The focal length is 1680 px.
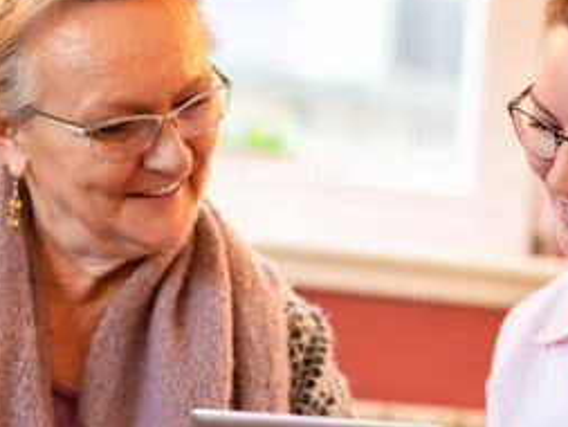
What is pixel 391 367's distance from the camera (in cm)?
282

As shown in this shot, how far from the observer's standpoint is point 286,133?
3.05 meters

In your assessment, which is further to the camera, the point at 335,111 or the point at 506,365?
the point at 335,111

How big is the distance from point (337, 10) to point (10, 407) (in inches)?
57.7

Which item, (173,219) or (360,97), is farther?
(360,97)

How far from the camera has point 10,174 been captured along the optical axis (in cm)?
194

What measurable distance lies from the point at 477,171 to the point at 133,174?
1295mm

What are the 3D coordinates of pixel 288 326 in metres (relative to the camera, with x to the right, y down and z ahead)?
(0.01, 0.14, 2.02)

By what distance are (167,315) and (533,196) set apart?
4.12 ft

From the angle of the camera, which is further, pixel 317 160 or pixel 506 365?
pixel 317 160

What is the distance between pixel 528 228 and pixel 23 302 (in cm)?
137

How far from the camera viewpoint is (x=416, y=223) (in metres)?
3.03

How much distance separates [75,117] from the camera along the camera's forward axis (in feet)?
6.03

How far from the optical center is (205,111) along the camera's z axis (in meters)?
1.87

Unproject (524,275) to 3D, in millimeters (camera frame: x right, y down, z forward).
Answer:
(403, 103, 2810)

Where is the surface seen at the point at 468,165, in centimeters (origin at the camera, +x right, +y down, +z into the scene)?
(34, -9, 306)

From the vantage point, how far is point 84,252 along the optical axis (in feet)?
6.28

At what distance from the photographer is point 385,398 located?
283 centimetres

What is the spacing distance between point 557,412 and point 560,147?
1.01 feet

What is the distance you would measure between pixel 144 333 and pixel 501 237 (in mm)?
1217

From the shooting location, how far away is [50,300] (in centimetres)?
194

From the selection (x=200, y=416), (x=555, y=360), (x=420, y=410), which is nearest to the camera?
(x=200, y=416)

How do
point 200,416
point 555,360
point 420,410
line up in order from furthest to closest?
point 420,410 → point 555,360 → point 200,416
